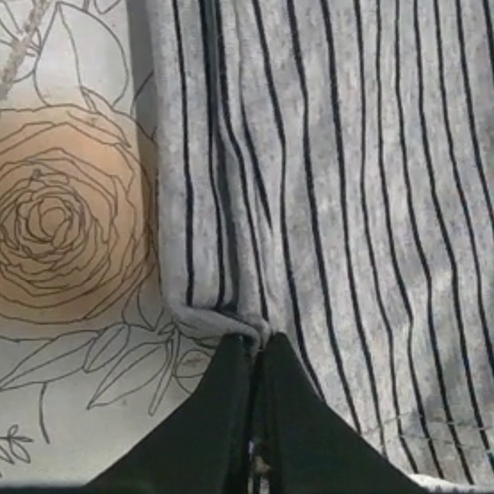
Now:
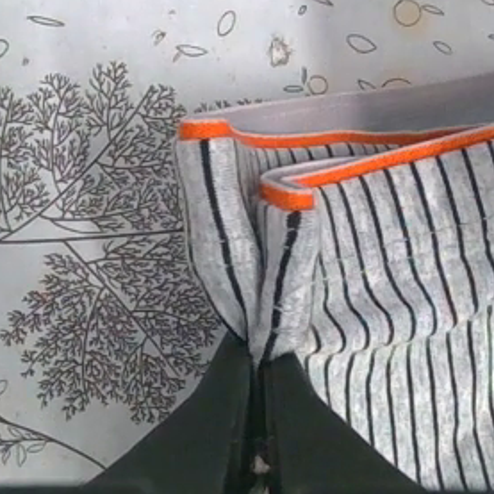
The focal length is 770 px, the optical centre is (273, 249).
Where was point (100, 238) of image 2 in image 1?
out of view
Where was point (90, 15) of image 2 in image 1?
out of view
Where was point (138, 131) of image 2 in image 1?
out of view
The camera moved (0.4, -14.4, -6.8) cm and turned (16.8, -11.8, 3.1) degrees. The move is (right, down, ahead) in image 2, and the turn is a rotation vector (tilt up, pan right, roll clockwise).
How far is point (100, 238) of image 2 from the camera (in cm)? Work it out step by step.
Match in image 1: out of view, so can't triangulate
Depth by eye ≈ 19.2 cm
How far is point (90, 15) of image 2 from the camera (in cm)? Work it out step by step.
Match in image 1: out of view, so can't triangulate
Depth by eye ≈ 19.2 cm
